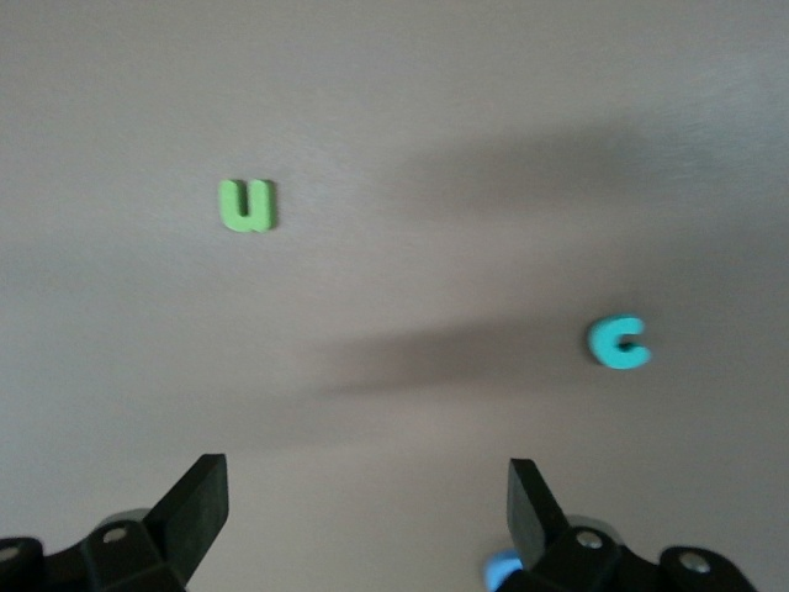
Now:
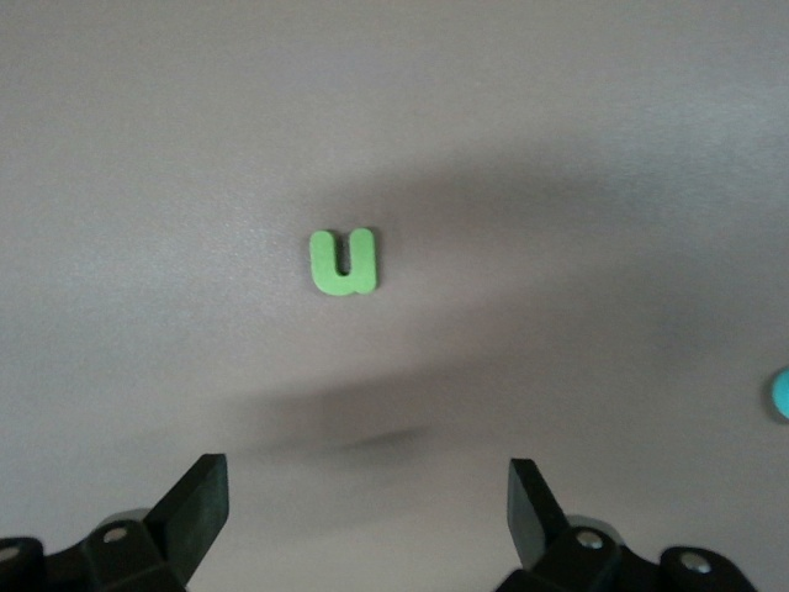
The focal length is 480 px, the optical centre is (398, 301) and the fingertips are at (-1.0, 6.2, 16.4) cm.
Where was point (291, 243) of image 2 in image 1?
[208, 188]
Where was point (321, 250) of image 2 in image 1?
[227, 196]
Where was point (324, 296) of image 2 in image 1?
[230, 231]
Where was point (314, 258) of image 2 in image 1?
[222, 201]
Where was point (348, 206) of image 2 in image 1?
[255, 162]
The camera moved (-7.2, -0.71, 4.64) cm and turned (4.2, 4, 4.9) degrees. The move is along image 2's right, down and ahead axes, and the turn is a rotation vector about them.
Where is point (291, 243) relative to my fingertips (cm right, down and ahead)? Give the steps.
Same point in image 1: (208, 188)
Lens distortion: small
Corrected for the turn = (208, 188) rotated by (-4.2, -4, -4.9) degrees = (163, 240)
Shift in x = 163 - 291 = -128 px
Pixels from centre = 163 - 398 = -235 px
Depth = (focal length * move right - pixels from centre * move ahead) / shift = (480 * (-7.2) - (-235) * 4.64) / (-128) = (-3456 - (-1090.4)) / (-128) = -2365.6 / (-128) = 18.5 cm
Right of the camera = (x - centre x) * depth / focal length = (291 - 398) * 18.5 / 480 = -4.1 cm
Down from the camera = (y - centre y) * depth / focal length = (243 - 301) * 18.5 / 480 = -2.2 cm
Offset = (right, down, depth) - fingertips = (-4.1, -2.2, 18.5) - (-1.0, 6.2, 16.4) = (-3.1, -8.4, 2.1) cm
Would the fingertips close on that exact spot? no
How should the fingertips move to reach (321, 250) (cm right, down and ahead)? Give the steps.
Same point in image 1: (227, 196)
Lens distortion: small
Corrected for the turn = (227, 196) rotated by (-4.2, -4, -4.9) degrees = (184, 246)
Shift in x = 184 - 321 = -137 px
Pixels from centre = 184 - 398 = -214 px
Depth = (focal length * move right - pixels from centre * move ahead) / shift = (480 * (-7.2) - (-214) * 4.64) / (-137) = (-3456 - (-992.96)) / (-137) = -2463.04 / (-137) = 18.0 cm
Right of the camera = (x - centre x) * depth / focal length = (321 - 398) * 18.0 / 480 = -2.9 cm
Down from the camera = (y - centre y) * depth / focal length = (250 - 301) * 18.0 / 480 = -1.9 cm
Offset = (right, down, depth) - fingertips = (-2.9, -1.9, 18.0) - (-1.0, 6.2, 16.4) = (-1.9, -8.1, 1.6) cm
Would the fingertips close on that exact spot? no
